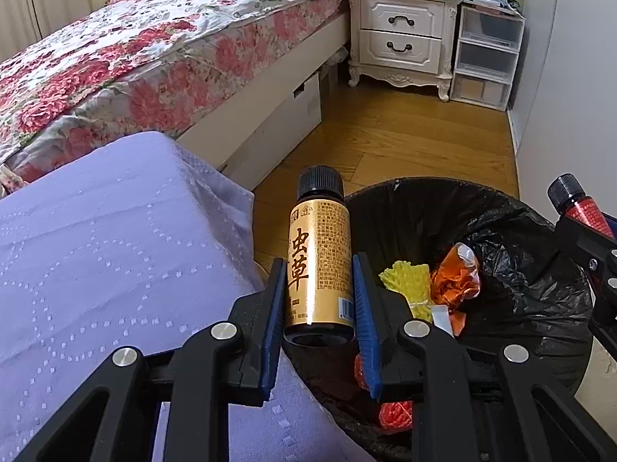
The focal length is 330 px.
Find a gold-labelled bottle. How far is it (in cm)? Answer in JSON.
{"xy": [318, 245], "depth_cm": 11.2}
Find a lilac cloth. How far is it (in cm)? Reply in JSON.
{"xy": [130, 245], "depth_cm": 18.9}
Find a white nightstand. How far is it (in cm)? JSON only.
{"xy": [402, 26], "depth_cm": 142.3}
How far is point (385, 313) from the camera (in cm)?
8.6
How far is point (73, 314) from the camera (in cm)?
14.9
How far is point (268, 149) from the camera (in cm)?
116.7
